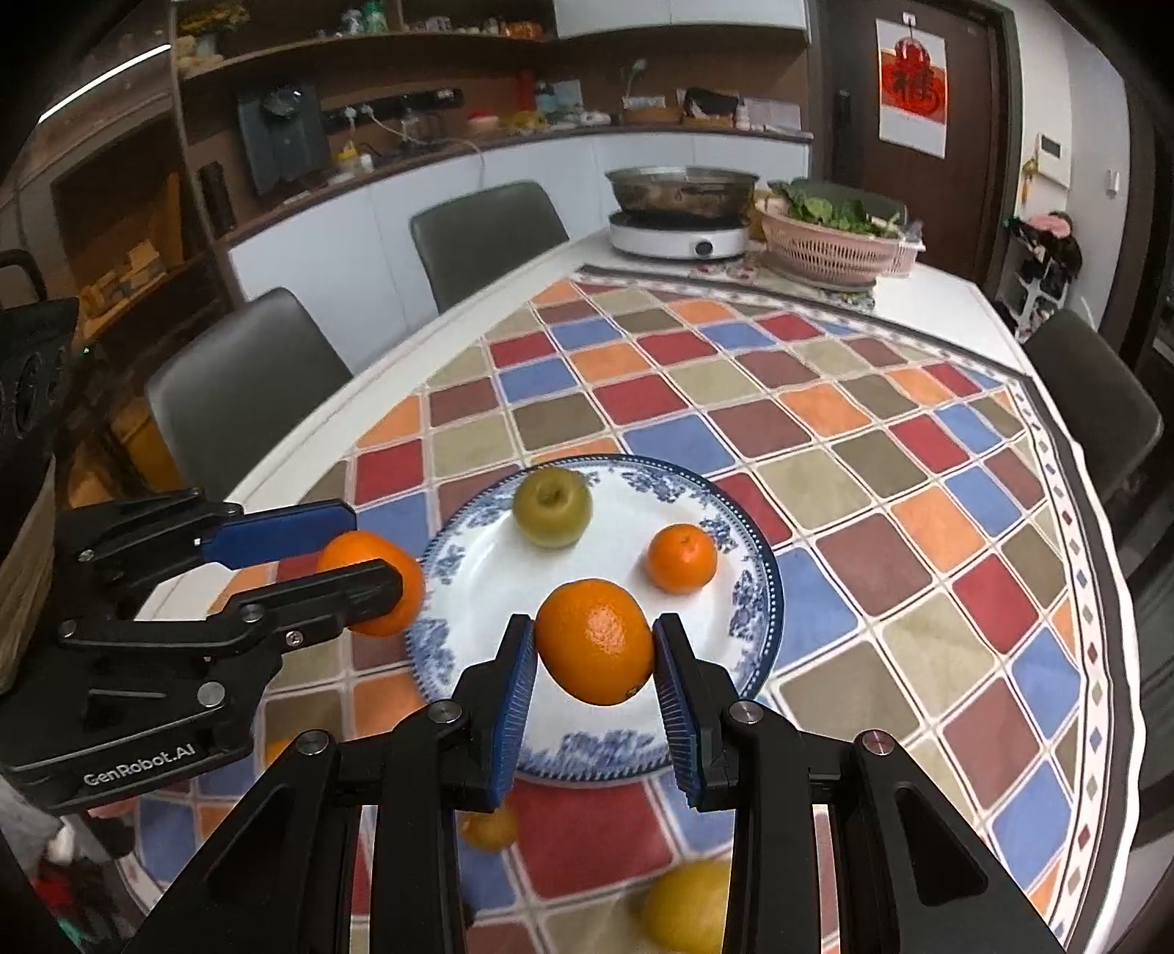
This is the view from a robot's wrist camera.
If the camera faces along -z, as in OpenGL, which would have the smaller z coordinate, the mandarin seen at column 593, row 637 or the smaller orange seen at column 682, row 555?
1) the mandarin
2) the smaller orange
2) the smaller orange
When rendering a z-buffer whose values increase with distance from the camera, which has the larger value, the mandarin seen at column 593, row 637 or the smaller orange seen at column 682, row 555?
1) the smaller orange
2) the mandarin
1) the smaller orange
